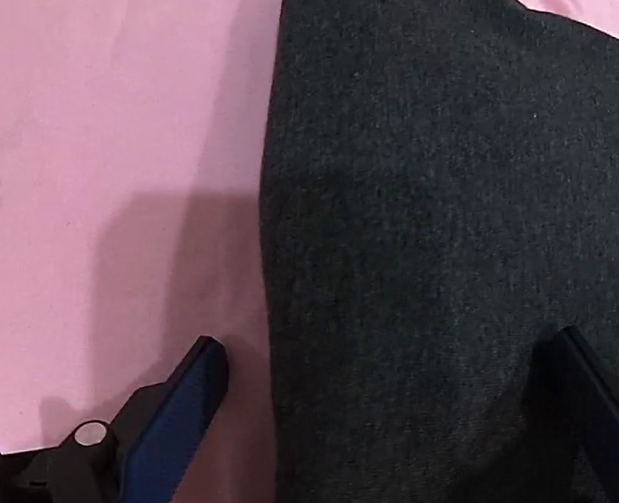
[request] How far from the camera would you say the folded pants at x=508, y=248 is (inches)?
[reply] ~4.3 in.
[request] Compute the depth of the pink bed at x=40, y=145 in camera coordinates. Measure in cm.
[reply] ~13.9 cm.
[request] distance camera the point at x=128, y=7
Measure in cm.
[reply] ~16.2 cm.
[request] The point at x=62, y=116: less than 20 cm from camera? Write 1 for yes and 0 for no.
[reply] 1
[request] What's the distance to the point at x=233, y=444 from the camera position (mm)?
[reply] ~113 mm.
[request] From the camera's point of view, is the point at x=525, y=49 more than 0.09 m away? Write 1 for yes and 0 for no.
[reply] 1
